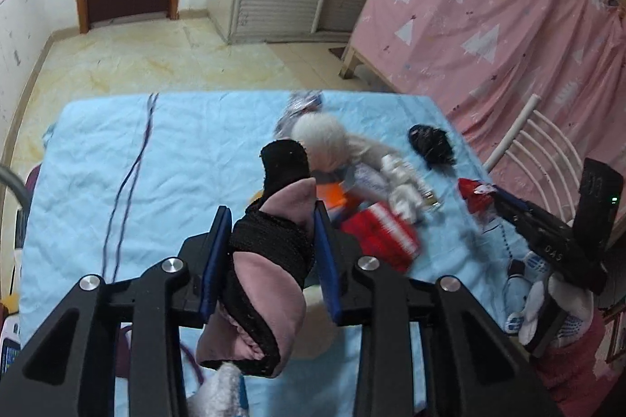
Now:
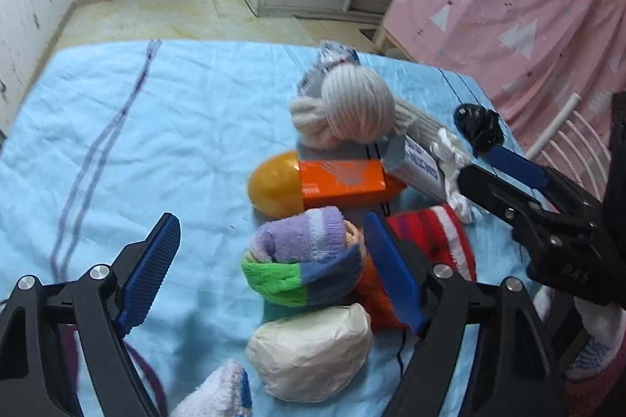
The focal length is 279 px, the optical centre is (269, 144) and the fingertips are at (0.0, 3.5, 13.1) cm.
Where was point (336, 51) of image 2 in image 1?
[303, 99]
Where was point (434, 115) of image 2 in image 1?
[389, 139]
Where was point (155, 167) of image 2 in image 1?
[171, 202]
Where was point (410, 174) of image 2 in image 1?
[362, 192]
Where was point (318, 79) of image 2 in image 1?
[289, 124]
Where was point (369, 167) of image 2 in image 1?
[332, 189]
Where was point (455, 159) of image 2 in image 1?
[397, 178]
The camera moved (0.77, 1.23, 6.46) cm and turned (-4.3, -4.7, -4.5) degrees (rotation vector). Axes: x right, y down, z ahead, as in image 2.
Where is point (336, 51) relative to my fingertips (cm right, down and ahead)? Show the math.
Same point in image 1: (303, 99)
Lens distortion: too large to triangulate
Depth ≈ 22.3 cm
Right of the camera ≈ 5.7 cm
Down from the camera ≈ -7.8 cm
From the fingertips = (right, down, depth) - fingertips = (5.7, -7.8, 22.3) - (0.0, 3.5, 13.1) = (5.7, -11.3, 9.2) cm
Is that point where the fingertips would close? no
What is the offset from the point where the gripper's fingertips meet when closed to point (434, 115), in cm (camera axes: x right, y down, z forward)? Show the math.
Same point in image 1: (389, 139)
Lens distortion: too large to triangulate
Depth ≈ 27.0 cm
Right of the camera ≈ 18.3 cm
Down from the camera ≈ -3.2 cm
From the fingertips = (right, down, depth) - fingertips = (18.3, -3.2, 27.0) - (0.0, 3.5, 13.1) = (18.3, -6.7, 13.9) cm
Is that point where the fingertips would close? no
